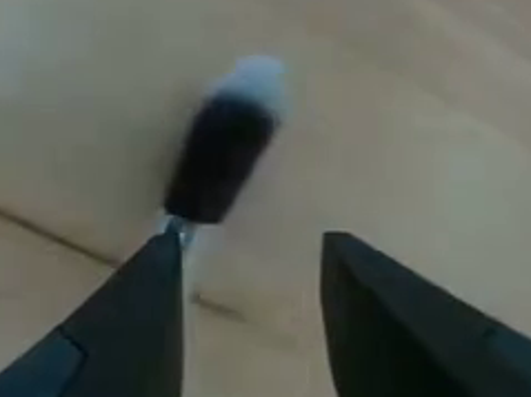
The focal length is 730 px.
**Question:** How much jaw opening does the dark brush require, in millimetres? Roughly is fine.
**Answer:** ~13 mm

**Question:** Estimate depth: the dark brush. Report lengths in millimetres. Roughly is fine.
**Answer:** ~123 mm

